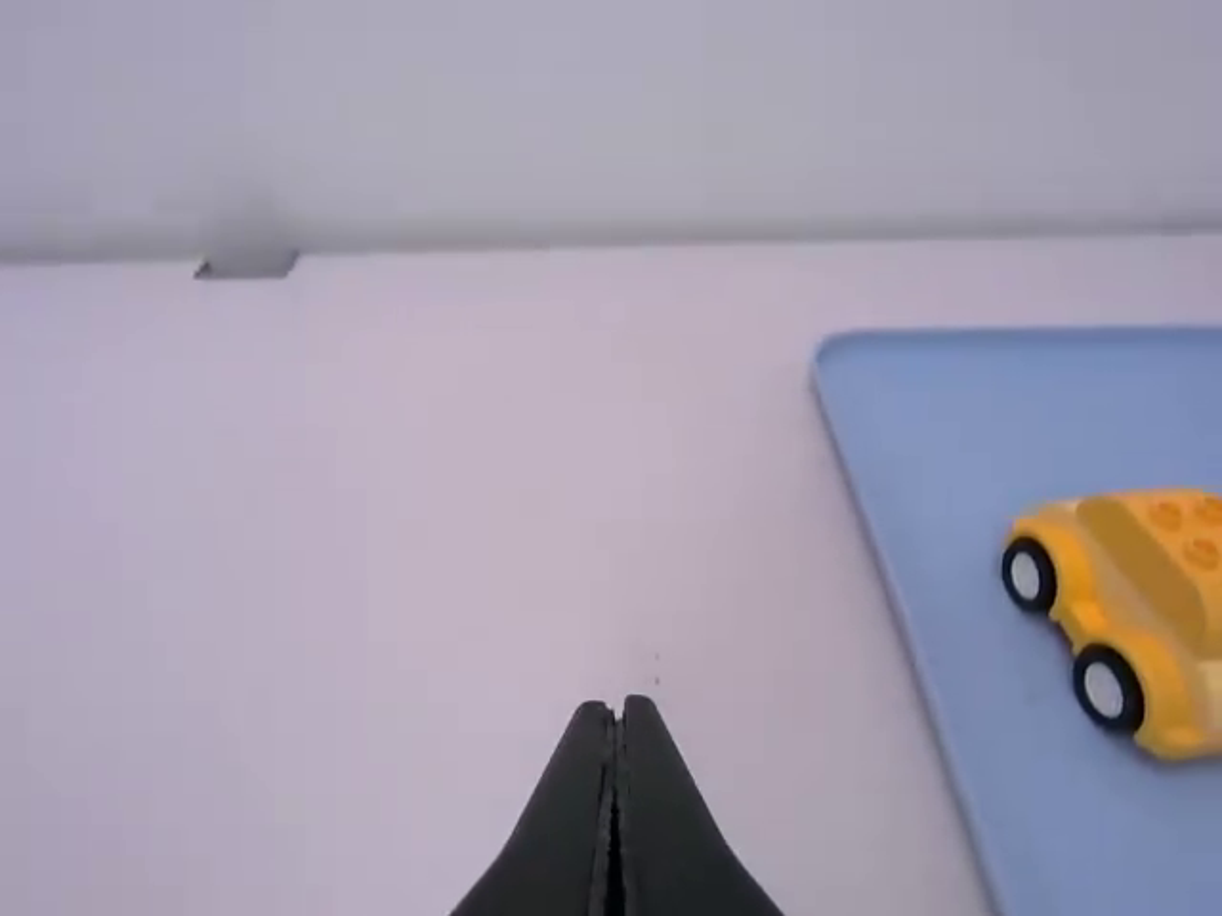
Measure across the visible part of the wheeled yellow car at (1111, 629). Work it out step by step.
Real size ~ 7.8 cm
Opposite edges: (1111, 495), (1111, 729)
Size in pixels = 729 - 495 = 234 px
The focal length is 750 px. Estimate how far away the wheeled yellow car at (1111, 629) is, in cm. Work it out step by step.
Distance = focal length * real size / size in pixels = 750 * 7.8 / 234 = 25.0 cm
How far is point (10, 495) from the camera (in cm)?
34.5
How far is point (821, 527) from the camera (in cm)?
32.4
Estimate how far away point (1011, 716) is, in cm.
25.5
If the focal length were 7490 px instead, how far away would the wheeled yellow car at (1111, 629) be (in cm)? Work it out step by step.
Distance = focal length * real size / size in pixels = 7490 * 7.8 / 234 = 249.7 cm
